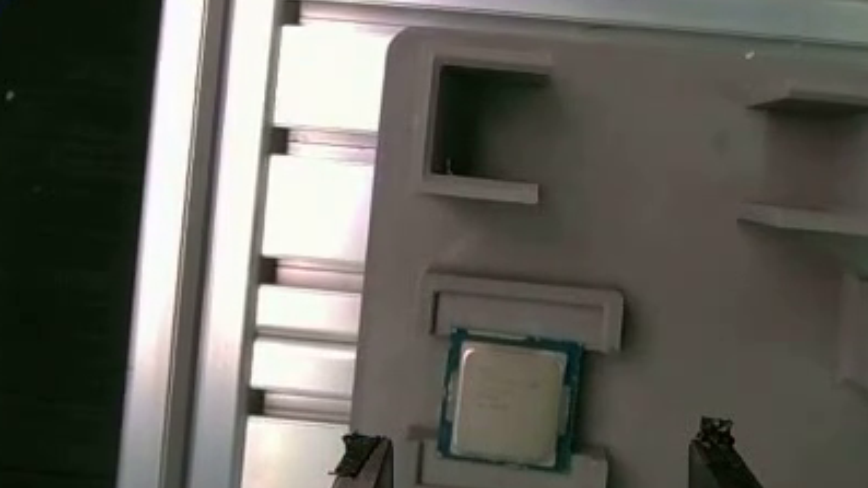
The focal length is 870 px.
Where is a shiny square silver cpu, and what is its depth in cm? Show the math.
Position in the image: (510, 403)
Edge pixels: (444, 393), (577, 408)
Span in pixels = sqrt((577 - 444)^2 + (408 - 393)^2) = 134 px
Physical span ≈ 3.7 cm
Depth = focal length * physical span / span in pixels = 870 * 3.7 / 134 = 24.0 cm
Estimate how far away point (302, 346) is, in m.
0.263
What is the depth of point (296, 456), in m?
0.261
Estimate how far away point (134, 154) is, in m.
1.123
